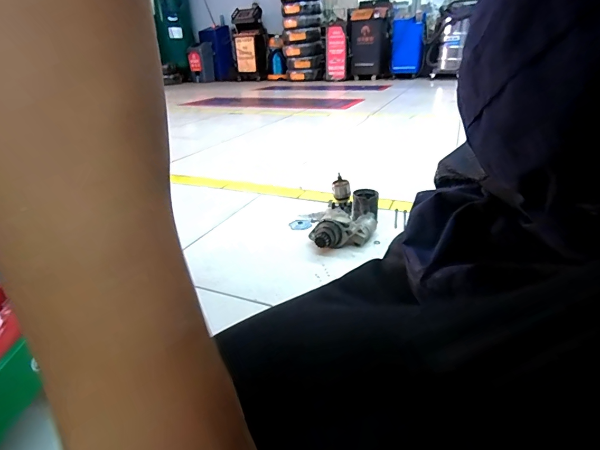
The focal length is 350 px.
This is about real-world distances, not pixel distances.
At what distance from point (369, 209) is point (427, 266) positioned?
0.648m

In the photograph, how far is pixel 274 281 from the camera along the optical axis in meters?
0.784

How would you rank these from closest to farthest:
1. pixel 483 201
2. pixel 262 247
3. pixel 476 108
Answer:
pixel 476 108
pixel 483 201
pixel 262 247

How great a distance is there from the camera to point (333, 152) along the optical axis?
9.140ft

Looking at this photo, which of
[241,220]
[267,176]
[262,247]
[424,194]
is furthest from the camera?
[267,176]

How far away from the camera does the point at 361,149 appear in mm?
2817

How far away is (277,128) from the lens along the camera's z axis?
276.5cm

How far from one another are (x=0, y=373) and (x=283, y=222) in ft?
2.504

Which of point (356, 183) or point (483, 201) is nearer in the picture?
point (483, 201)

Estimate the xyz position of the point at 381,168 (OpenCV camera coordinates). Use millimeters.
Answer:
(672, -463, 2885)

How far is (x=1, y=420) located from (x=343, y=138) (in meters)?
2.639

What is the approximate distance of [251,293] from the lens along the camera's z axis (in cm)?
74.7

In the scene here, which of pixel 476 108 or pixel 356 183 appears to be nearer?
pixel 476 108

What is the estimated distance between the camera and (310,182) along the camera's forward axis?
107.42 inches

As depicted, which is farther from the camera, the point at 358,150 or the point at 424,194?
the point at 358,150

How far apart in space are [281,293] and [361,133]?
223.8 centimetres

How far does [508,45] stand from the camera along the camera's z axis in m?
0.169

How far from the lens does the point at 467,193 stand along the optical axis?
35.8 cm

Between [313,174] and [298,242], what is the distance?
73.61 inches

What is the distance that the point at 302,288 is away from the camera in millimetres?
758

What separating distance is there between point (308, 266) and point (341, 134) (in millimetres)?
2102

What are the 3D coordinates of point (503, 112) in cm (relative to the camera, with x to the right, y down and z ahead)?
(11.0, -6.1, 19.0)

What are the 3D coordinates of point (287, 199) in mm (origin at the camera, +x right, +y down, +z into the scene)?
(-42, -85, 1194)
